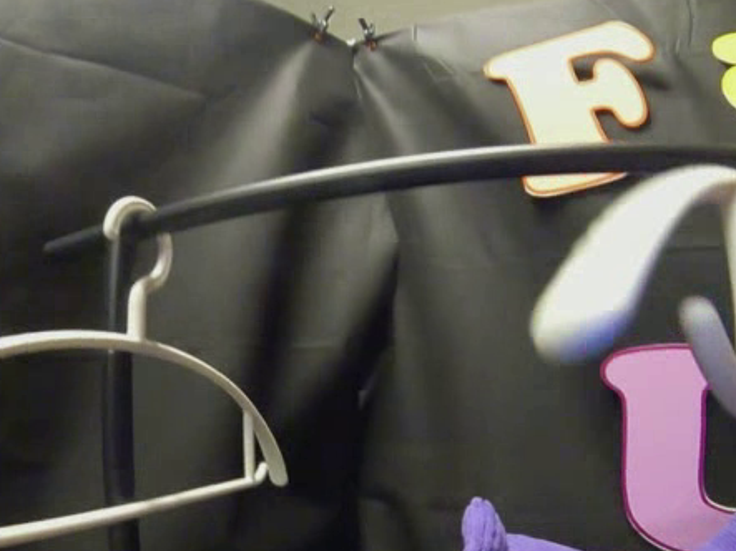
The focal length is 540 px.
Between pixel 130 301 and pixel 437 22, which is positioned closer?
pixel 130 301

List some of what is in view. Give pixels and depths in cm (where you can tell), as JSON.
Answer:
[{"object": "black rail", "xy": [421, 171], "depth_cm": 24.2}, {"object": "black upright post", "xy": [122, 417], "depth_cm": 24.3}, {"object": "empty white hanger", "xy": [5, 437]}]

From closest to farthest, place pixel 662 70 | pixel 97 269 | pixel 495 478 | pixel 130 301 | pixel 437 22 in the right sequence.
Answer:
pixel 130 301
pixel 97 269
pixel 495 478
pixel 662 70
pixel 437 22

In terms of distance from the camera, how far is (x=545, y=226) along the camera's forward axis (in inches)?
28.00

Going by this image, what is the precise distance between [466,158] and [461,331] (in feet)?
1.683

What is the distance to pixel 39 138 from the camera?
44.6cm

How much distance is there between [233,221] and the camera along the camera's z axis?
62.0cm

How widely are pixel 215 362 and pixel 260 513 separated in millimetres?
188

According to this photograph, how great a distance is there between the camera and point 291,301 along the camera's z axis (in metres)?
0.632

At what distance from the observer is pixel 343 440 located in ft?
2.102

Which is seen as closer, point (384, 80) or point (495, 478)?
point (495, 478)

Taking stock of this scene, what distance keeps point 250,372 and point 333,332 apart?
15.3 cm

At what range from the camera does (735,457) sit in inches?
17.96

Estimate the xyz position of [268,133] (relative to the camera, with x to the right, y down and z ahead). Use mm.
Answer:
(-139, -246, 761)

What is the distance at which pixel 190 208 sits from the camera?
0.267 m

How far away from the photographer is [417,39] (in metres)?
1.037

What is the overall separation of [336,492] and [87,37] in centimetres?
73.0

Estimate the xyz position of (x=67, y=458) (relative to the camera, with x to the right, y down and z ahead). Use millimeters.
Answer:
(-249, 159, 362)
